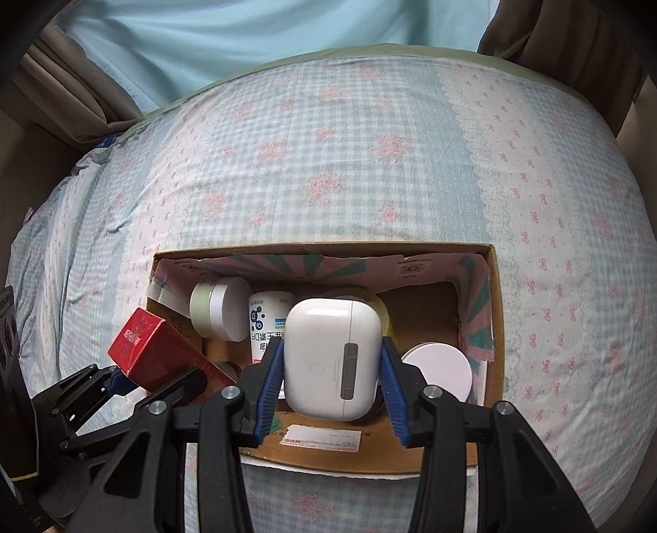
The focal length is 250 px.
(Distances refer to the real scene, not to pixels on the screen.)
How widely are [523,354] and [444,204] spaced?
19.7 centimetres

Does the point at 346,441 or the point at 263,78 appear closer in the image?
the point at 346,441

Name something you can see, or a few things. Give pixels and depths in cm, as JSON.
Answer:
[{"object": "white earbud case", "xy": [330, 356], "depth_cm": 10.2}, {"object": "cardboard box", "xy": [495, 328], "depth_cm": 14.4}, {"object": "checked bedspread", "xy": [328, 163], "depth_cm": 30.5}, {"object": "round white lid", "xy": [437, 371], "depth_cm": 18.2}]

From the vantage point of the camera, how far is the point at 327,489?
0.218m

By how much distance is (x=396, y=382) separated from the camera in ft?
0.277

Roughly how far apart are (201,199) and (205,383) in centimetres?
31.3

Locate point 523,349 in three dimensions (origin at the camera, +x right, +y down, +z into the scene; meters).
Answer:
(0.217, 0.076, 0.210)

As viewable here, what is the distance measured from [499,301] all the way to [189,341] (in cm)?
31.0

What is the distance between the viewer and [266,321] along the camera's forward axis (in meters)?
0.228

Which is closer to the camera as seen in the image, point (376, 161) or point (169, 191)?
point (376, 161)

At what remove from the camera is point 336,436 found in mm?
186

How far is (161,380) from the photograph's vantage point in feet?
0.373

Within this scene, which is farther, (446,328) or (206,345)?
(206,345)

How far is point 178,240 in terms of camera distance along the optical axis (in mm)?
338

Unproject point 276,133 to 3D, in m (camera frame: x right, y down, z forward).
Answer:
(-0.083, -0.233, 0.342)

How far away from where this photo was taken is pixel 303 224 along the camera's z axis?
29.4 cm

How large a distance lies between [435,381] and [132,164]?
0.761 m

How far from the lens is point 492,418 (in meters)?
0.062
